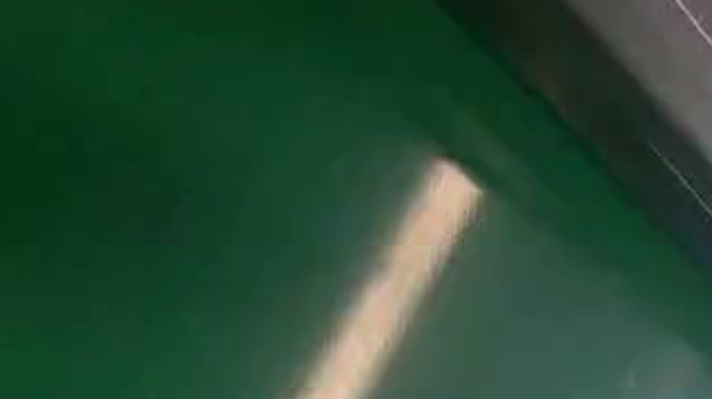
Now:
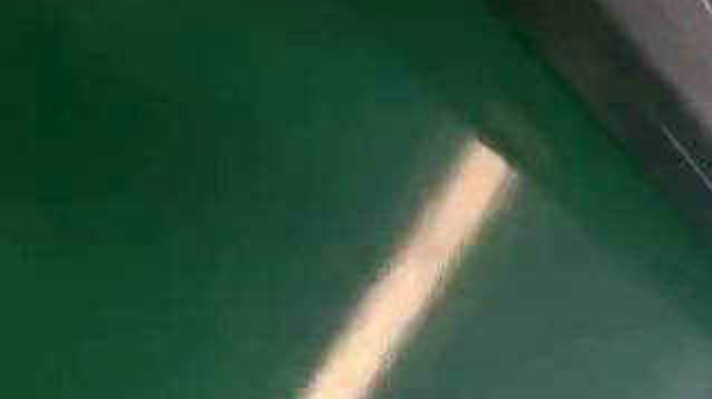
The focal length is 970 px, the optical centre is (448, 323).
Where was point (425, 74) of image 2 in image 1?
[436, 128]
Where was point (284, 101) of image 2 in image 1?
[304, 164]
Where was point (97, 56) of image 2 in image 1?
[123, 134]
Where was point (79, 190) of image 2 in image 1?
[109, 267]
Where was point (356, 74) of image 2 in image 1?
[371, 133]
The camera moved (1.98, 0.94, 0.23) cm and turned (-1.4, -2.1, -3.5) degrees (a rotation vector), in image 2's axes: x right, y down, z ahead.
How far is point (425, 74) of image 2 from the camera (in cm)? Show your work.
Same point in image 1: (436, 128)
Lens distortion: small
Without the rotation = (436, 128) rotated by (1.4, 2.1, 3.5) degrees = (484, 104)
Parallax in x = 484 - 425 = 59 px
Pixels from centre = 484 - 448 = 36 px
Depth = (focal length * move right - pixels from centre * move ahead) / parallax = (970 * 1.98 - 36 * 0.23) / 59 = (1920.6 - 8.28) / 59 = 1912.32 / 59 = 32.4 cm
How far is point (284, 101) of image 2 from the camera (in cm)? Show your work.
Same point in image 1: (304, 164)
Lens distortion: small
Without the rotation = (304, 164) rotated by (1.4, 2.1, 3.5) degrees = (350, 133)
Parallax in x = 350 - 284 = 66 px
Pixels from centre = 350 - 448 = -98 px
Depth = (focal length * move right - pixels from centre * move ahead) / parallax = (970 * 1.98 - (-98) * 0.23) / 66 = (1920.6 - (-22.54)) / 66 = 1943.14 / 66 = 29.4 cm
